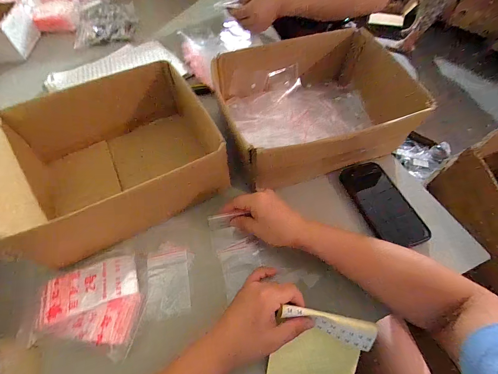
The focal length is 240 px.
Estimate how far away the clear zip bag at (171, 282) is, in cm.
35.8
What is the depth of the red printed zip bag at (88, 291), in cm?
33.9
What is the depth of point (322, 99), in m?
0.428
